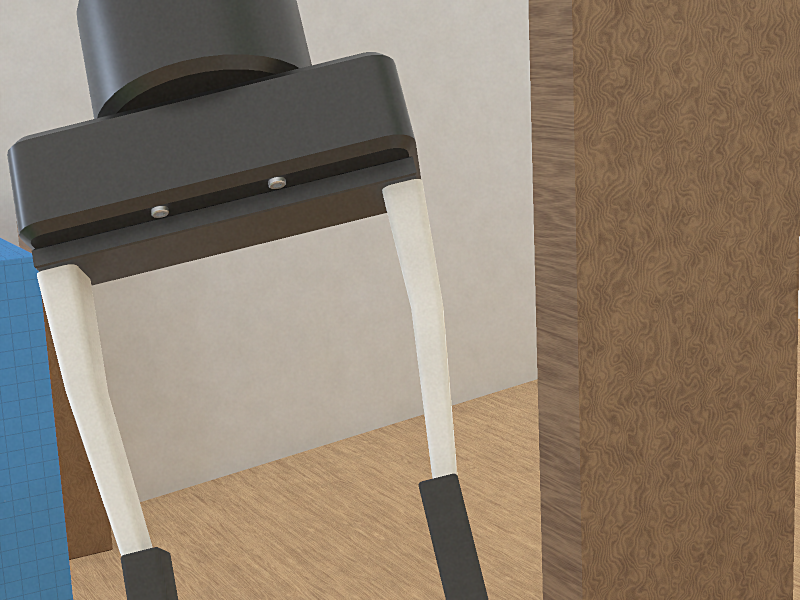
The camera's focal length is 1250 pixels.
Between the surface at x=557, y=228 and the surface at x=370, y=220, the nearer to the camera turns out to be the surface at x=557, y=228.
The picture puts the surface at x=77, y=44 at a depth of 3.28 metres.
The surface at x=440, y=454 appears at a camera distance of 0.34 metres.
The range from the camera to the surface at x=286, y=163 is 0.35 metres.
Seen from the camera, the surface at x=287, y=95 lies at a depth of 0.35 metres.
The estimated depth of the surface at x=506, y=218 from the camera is 4.47 metres.
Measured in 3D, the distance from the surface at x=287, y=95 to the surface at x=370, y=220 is 3.69 metres.
